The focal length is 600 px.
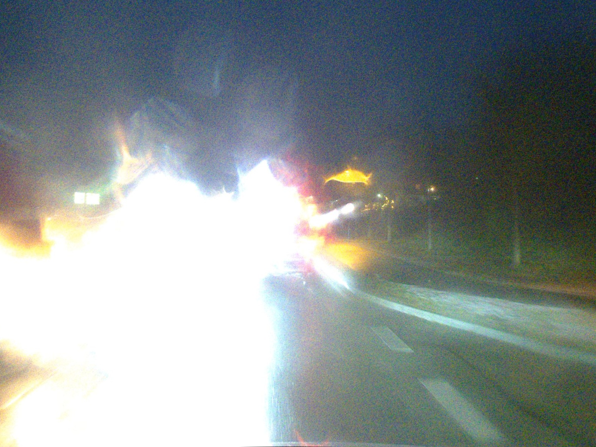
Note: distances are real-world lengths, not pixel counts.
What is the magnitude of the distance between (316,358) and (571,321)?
4.30 meters

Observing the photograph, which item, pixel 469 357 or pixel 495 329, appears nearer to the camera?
pixel 469 357

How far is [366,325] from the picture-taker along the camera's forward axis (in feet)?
29.7

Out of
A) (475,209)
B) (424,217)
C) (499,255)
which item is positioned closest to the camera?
(499,255)

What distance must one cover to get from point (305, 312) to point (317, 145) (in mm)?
35019

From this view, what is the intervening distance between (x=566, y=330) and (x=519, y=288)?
239 inches

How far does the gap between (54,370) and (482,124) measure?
608 inches

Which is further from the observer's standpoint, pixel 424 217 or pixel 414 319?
pixel 424 217

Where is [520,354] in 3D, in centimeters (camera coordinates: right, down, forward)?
(269, 150, 732)

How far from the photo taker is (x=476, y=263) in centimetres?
2252

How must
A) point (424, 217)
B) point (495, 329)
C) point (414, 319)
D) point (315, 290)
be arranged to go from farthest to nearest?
point (424, 217)
point (315, 290)
point (414, 319)
point (495, 329)

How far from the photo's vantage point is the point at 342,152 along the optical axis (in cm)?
4501

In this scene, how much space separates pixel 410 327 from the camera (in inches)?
354

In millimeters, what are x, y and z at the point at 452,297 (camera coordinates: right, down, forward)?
(2883, 1318, 11272)

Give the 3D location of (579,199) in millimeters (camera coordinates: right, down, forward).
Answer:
(11803, -968, 25463)

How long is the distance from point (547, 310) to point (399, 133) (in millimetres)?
33550

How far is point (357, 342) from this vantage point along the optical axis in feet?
26.1

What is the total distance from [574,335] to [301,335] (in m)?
3.63

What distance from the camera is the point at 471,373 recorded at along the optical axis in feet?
21.6

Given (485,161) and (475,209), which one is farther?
(475,209)

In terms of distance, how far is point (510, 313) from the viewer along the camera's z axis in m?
9.45

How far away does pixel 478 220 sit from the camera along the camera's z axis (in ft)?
106

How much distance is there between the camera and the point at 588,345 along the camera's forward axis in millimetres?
7304
